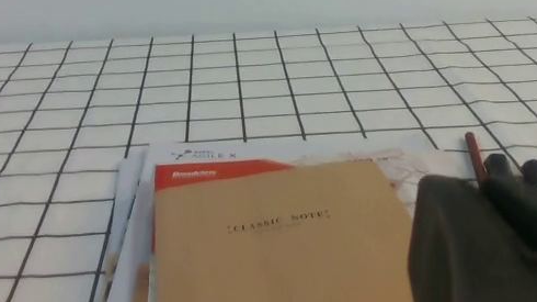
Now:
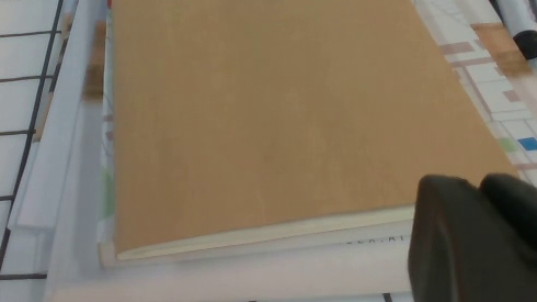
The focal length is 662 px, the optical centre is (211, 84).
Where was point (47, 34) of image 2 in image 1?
[92, 275]
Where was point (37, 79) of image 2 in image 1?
out of view
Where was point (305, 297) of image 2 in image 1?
out of view
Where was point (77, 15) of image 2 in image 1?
[121, 257]
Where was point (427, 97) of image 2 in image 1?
out of view
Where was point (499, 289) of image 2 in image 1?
on the gripper
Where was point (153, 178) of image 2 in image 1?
out of view
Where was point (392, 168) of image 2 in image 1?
out of view
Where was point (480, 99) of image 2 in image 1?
out of view
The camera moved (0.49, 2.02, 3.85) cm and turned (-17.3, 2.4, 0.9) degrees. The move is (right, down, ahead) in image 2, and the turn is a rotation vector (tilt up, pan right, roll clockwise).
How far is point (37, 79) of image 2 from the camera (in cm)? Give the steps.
Match in image 1: out of view, so can't triangulate
Depth: about 34.3 cm
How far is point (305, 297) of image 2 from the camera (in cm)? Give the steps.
Match in image 1: out of view, so can't triangulate
Depth: about 23.6 cm
